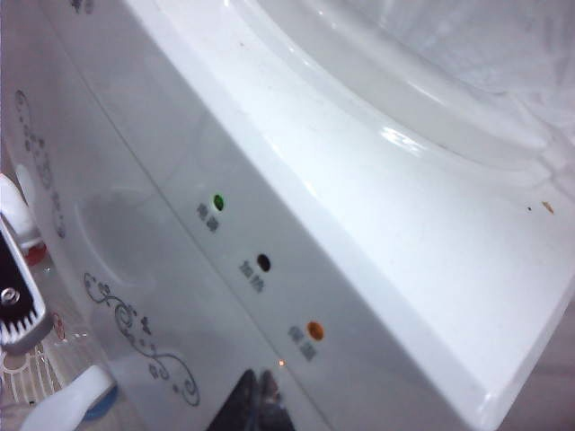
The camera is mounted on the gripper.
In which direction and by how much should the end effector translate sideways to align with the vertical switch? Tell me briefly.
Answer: My estimate is 98 millimetres to the left.
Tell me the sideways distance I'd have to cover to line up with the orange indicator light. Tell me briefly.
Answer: 15 millimetres to the right.
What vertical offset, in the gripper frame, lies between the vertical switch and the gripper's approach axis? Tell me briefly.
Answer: 91 millimetres down in the tool frame.
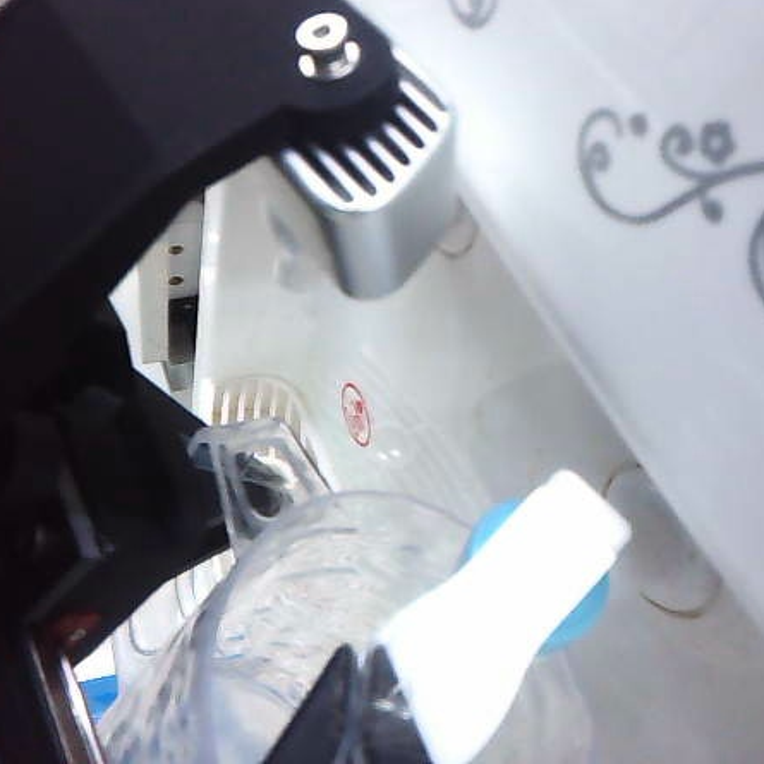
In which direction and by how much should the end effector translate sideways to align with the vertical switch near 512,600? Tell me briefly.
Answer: My estimate is 20 millimetres to the right.
